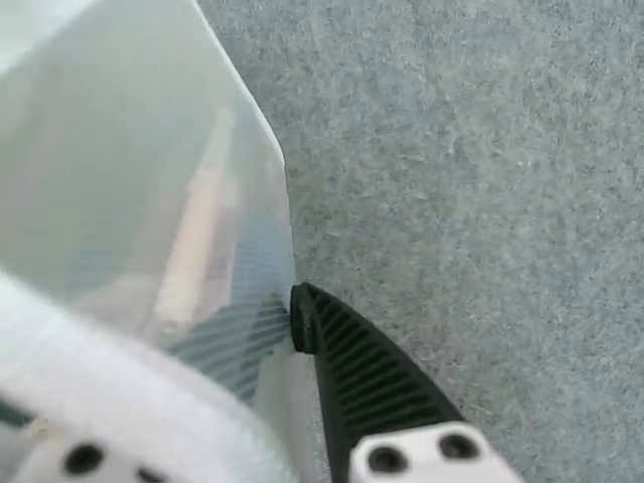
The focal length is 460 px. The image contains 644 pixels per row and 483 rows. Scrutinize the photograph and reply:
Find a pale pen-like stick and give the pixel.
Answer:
(196, 236)

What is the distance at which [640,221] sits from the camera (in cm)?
30.9

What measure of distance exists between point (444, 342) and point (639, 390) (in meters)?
0.159

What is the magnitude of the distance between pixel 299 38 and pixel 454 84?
0.313ft

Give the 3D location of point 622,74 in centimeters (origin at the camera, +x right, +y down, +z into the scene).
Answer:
(19.5, -10.3, 29.1)

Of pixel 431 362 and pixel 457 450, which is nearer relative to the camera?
pixel 457 450

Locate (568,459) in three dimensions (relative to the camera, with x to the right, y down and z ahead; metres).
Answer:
(0.180, 0.159, 0.326)

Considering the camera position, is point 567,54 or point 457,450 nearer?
point 457,450

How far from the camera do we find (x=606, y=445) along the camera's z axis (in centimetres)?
33.1

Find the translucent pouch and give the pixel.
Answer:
[130,140]

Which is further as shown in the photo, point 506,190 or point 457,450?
point 506,190

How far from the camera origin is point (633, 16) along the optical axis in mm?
287

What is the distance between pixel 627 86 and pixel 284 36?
0.221 meters

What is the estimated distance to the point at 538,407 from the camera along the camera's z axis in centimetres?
31.6

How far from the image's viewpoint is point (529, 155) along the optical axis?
11.35 inches

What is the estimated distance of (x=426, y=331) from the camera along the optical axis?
294 mm

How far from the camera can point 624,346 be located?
0.321 metres

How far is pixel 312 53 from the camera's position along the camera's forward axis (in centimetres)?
25.7

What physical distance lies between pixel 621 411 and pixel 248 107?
1.092 feet
